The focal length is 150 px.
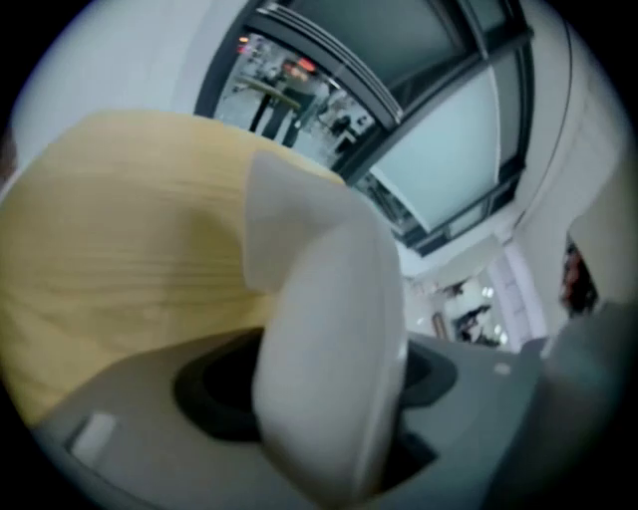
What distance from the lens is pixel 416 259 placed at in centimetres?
107.3

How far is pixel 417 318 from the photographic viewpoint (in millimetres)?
773

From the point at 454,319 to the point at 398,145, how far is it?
1.368 meters

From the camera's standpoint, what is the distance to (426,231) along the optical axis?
1.045 metres

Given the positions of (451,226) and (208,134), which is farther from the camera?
(451,226)

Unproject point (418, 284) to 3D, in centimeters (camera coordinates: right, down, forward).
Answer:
(66.6, 20.5, 89.9)

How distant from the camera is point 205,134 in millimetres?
171

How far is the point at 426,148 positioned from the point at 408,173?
0.777 feet

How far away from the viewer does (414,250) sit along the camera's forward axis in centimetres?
107.4

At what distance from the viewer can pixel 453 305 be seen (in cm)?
92.7

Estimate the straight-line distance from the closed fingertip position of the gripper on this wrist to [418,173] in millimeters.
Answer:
1399

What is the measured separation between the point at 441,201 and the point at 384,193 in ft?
2.174

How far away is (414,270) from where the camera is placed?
1087 millimetres

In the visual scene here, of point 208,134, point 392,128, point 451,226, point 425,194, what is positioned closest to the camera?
point 208,134

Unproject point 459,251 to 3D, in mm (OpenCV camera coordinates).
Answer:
(1006, -18, 856)

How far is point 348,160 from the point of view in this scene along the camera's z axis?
2.936ft

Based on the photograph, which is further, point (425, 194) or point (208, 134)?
point (425, 194)

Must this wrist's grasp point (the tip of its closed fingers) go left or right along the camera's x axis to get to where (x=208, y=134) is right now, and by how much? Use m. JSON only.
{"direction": "left", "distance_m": 0.188}

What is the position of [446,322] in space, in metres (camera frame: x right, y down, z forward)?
(0.891, 0.480, 0.821)

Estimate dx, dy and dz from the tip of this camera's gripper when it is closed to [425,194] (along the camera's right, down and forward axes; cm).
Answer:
(98.8, -61.2, 108.5)

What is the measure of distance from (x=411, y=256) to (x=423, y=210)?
511 millimetres

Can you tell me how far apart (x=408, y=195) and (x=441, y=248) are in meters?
0.556

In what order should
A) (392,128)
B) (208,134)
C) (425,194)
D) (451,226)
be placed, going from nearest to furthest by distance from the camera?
(208,134)
(392,128)
(451,226)
(425,194)

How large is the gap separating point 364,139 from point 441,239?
87.5cm

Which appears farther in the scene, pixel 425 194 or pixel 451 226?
pixel 425 194

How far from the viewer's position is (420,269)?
1067 mm
